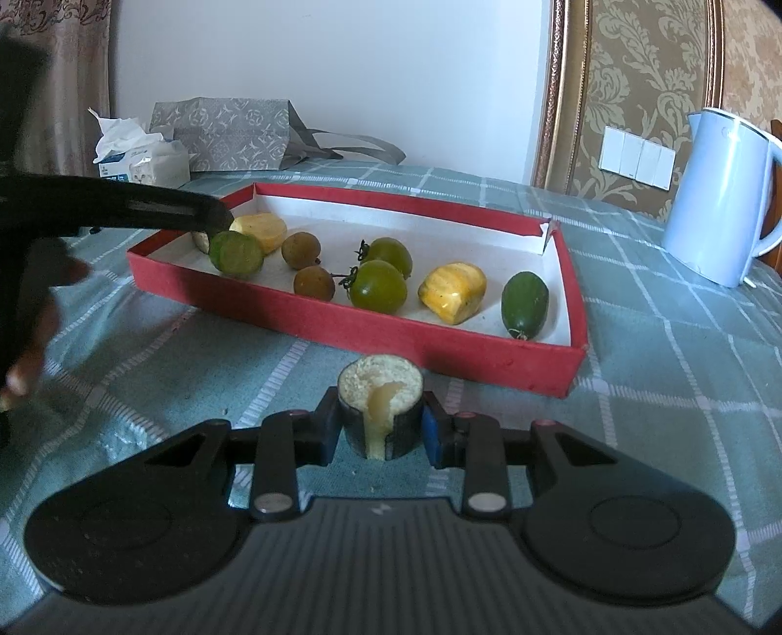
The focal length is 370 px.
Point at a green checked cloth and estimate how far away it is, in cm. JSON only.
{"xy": [680, 378], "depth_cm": 19.1}
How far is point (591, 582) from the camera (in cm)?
3.3
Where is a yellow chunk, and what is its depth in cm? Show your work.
Location: (454, 289)
Opposite edges: (434, 269), (478, 310)
Apparent span = √((478 - 434)² + (310 - 269)²) = 60 px
Real span ≈ 4.0 cm
Depth = focal length · real span / apparent span = 370 · 4.0 / 60 = 24.7 cm
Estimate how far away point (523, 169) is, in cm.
71.7
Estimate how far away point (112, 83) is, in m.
0.791
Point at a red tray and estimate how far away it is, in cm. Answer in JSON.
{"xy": [538, 367], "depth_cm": 17.0}
